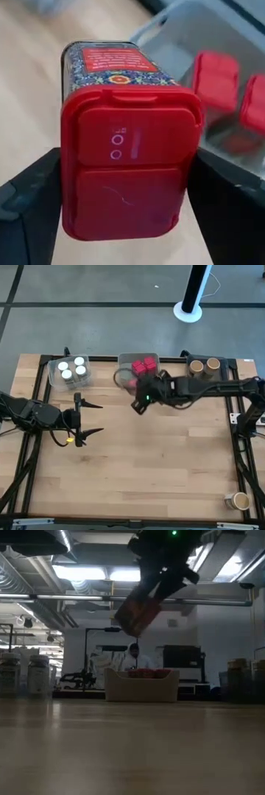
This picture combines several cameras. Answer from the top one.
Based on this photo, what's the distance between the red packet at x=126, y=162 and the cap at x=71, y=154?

1.8 cm

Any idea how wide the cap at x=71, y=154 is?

4.4 cm

